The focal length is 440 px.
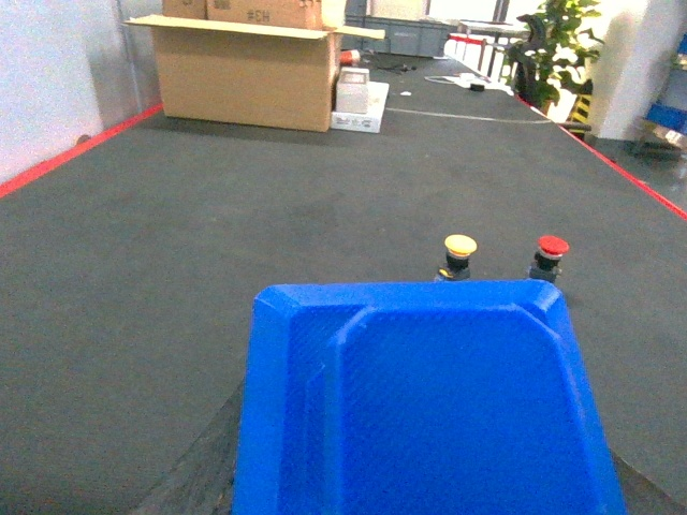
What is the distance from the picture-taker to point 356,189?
0.88 m

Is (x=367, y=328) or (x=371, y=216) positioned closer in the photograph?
(x=367, y=328)

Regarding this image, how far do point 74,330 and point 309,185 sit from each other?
20.13 inches

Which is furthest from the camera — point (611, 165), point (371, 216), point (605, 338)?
point (611, 165)

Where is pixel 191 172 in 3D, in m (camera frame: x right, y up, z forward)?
(-0.332, 0.198, 0.889)

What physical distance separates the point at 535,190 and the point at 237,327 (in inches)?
29.03

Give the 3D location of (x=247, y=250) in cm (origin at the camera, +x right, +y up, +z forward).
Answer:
(-15.7, 2.6, 64.6)

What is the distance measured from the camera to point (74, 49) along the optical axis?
0.94 metres

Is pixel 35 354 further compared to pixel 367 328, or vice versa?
pixel 35 354

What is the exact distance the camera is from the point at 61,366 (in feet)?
1.42

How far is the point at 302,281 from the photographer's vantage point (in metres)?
0.59

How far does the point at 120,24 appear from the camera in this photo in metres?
1.10

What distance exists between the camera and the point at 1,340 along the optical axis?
0.46 meters

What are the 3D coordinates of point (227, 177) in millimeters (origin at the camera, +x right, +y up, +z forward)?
(-255, 183, 875)

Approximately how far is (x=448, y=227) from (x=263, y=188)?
1.187 ft

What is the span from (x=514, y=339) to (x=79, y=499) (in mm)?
393

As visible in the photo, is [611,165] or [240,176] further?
[611,165]

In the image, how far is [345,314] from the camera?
0.07 m

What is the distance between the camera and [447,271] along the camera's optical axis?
0.55 metres

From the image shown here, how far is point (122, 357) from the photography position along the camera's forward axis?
450mm

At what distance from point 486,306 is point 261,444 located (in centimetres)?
4.0

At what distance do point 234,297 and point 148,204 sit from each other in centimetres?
32.7

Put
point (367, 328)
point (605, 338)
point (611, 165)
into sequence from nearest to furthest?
1. point (367, 328)
2. point (605, 338)
3. point (611, 165)
